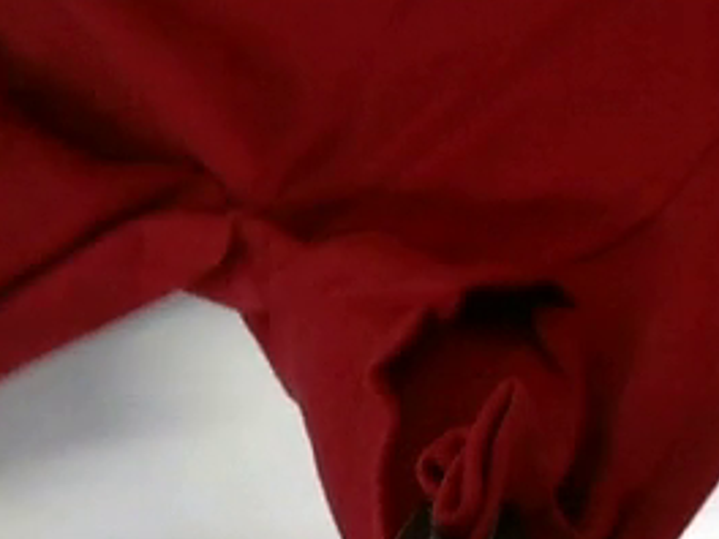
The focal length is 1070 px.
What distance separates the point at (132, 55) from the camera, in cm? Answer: 38.9 cm
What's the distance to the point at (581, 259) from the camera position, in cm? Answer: 30.6 cm
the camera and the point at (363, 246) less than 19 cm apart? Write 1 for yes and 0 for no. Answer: 0
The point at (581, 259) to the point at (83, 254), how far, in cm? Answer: 19.0 cm
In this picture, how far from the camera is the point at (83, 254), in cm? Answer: 40.6 cm
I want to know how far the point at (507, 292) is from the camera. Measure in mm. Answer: 301 mm
